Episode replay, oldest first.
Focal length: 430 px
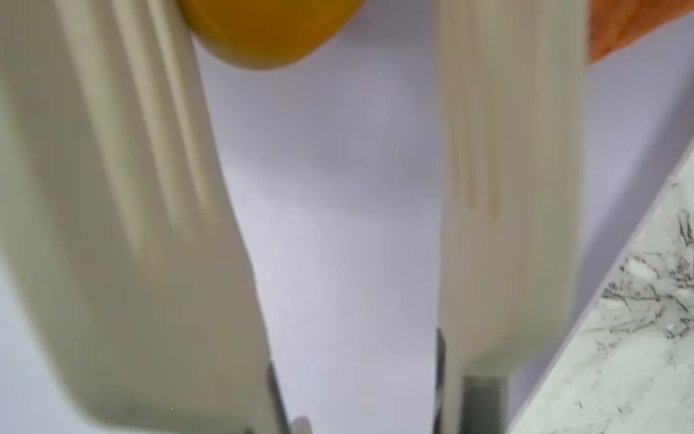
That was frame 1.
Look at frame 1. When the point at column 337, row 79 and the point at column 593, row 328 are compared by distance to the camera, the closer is the point at column 337, row 79.
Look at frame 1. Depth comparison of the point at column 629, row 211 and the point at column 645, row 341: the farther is the point at column 645, row 341.
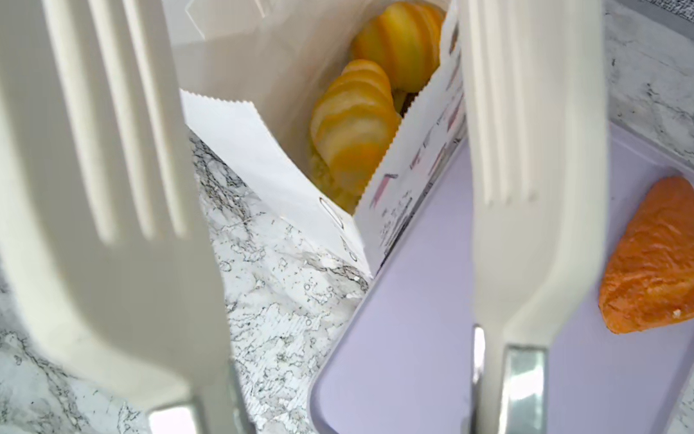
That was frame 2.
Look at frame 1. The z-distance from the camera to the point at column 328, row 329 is 15.1 centimeters.
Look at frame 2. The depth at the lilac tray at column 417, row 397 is 38.3 centimeters.
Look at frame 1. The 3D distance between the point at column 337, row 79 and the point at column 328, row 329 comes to 8.0 centimeters.
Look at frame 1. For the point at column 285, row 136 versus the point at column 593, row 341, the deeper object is the point at column 593, row 341.
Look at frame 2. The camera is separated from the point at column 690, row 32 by 44.1 centimeters.
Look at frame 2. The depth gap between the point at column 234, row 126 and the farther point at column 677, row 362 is 18.1 centimeters.
